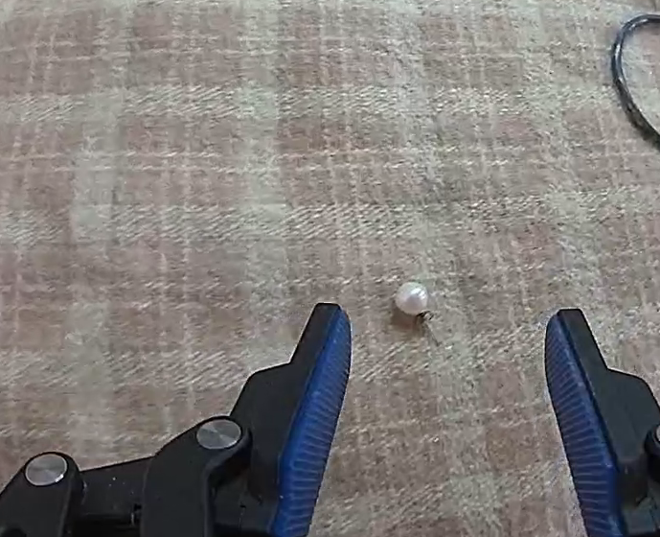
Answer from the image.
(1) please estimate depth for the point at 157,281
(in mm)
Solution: 153 mm.
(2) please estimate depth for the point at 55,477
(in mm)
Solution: 75 mm.
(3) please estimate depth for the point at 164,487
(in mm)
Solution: 73 mm.
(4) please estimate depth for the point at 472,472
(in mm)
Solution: 148 mm.
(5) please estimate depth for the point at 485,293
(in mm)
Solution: 162 mm.
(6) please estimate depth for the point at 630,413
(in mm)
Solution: 81 mm.
